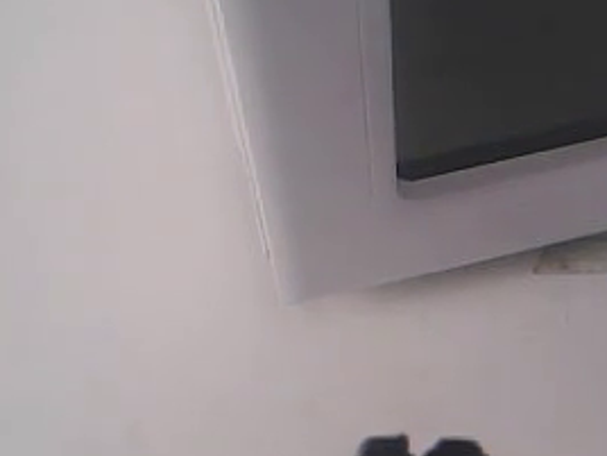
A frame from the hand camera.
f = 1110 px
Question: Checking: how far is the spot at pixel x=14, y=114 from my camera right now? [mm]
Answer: That's 594 mm.

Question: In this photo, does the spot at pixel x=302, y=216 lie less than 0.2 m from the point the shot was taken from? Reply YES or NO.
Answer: NO

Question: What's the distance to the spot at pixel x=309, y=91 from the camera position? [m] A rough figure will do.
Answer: Somewhere near 0.37 m.

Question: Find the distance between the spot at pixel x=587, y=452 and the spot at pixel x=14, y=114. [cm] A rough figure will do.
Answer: About 34 cm, straight-line.

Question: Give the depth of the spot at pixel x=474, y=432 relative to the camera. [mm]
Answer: Around 466 mm.

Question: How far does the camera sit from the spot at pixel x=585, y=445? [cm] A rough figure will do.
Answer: 46 cm from the camera.

